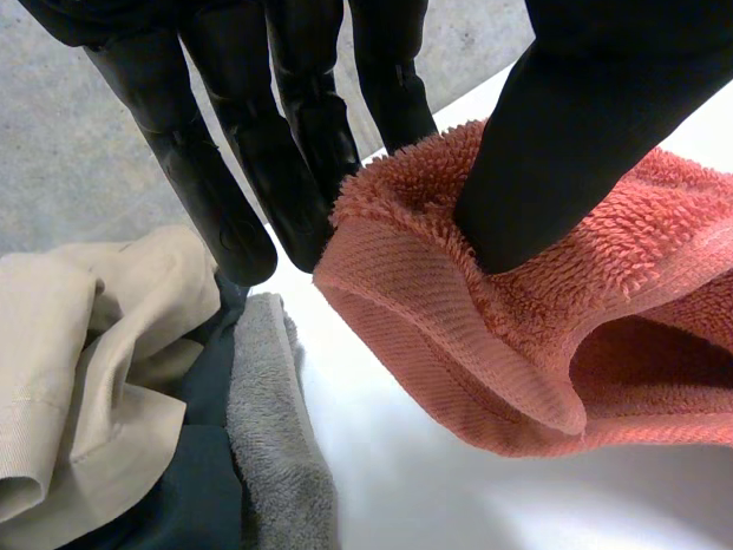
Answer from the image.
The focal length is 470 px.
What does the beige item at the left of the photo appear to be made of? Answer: Woven fabric
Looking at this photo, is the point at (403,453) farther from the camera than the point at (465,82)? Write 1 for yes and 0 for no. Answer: 0
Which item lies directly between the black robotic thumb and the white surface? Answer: The coral-coloured towel lies between the thumb and the white surface.
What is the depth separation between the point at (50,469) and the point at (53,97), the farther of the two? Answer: That's about 36.5 cm.
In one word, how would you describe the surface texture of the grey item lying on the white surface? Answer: Fuzzy
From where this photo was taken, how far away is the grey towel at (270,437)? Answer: Looks like 25.9 cm.
